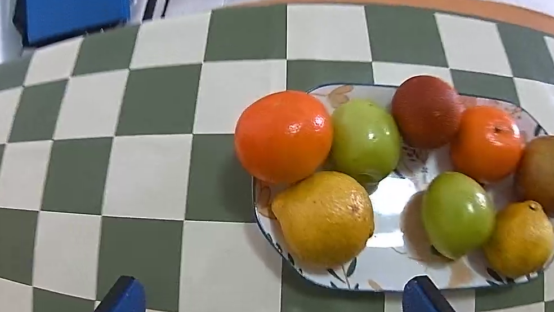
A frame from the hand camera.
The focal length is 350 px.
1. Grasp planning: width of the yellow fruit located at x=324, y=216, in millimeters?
58 mm
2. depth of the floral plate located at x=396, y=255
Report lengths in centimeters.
24.5 cm
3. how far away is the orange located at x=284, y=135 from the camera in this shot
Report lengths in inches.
8.1 in
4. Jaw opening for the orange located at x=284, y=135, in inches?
2.4 in
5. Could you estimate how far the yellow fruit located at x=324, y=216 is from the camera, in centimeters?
20.1 cm
